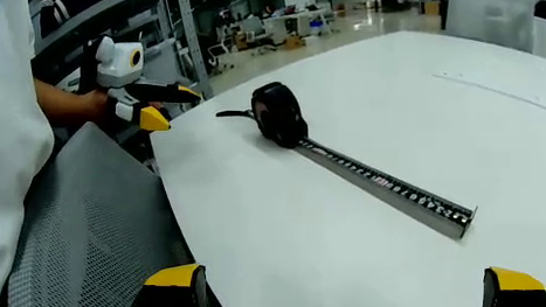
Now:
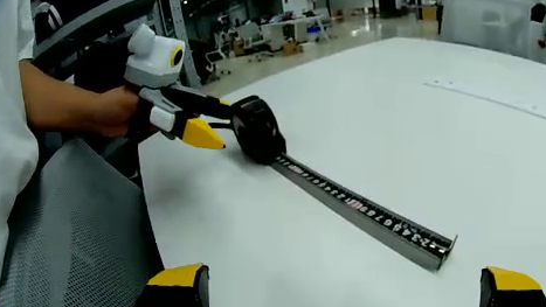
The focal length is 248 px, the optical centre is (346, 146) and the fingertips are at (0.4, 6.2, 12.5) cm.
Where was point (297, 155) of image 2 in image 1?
[318, 139]
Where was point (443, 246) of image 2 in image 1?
[465, 216]
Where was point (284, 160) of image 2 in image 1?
[307, 143]
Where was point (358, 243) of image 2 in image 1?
[382, 218]
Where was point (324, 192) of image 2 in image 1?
[349, 171]
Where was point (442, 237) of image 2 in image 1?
[464, 208]
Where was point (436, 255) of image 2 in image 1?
[459, 224]
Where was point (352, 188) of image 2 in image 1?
[376, 167]
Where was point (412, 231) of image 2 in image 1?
[435, 204]
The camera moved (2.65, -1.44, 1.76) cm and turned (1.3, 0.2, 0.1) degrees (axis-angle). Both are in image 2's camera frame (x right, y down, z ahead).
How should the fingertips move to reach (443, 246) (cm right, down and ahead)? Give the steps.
Same point in image 1: (465, 216)
Lens distortion: too large to triangulate
Depth by eye ~ 18.1 cm
Right of the camera ~ 8.0 cm
Down from the camera ~ 8.3 cm
Offset = (right, down, depth) - fingertips = (8.0, 8.3, 18.1) - (0.4, 6.2, 12.5) = (7.6, 2.1, 5.6) cm
Between the fingers? no
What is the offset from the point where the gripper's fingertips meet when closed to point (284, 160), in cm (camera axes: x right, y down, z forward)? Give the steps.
Same point in image 1: (307, 143)
Lens distortion: small
With the camera's turn undone = (307, 143) rotated by (-1.3, -0.2, -0.1) degrees = (306, 149)
Disparity in x = 306 - 284 = 22 px
Pixels from centre = 306 - 346 = -40 px
Depth = (focal length * move right - pixels from centre * move ahead) / disparity = (248 * 2.65 - (-40) * 1.76) / 22 = (657.2 - (-70.4)) / 22 = 727.6 / 22 = 33.1 cm
Right of the camera ~ -8.4 cm
Down from the camera ~ 1.9 cm
Offset = (right, down, depth) - fingertips = (-8.4, 1.9, 33.1) - (0.4, 6.2, 12.5) = (-8.8, -4.3, 20.6) cm
Between the fingers? no
